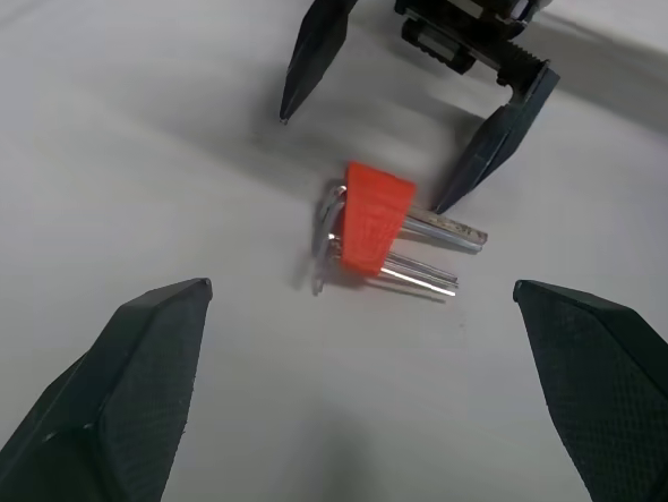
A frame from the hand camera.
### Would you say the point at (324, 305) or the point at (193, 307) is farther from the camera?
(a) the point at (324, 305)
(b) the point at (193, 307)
(a)

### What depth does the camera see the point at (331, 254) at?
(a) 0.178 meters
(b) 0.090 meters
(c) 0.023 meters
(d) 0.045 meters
(a)

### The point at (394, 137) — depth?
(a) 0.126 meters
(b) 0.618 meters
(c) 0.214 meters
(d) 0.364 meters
(c)

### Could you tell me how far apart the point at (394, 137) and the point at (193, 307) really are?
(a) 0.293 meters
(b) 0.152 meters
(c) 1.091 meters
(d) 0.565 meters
(b)

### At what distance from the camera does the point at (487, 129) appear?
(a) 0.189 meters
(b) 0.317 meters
(a)

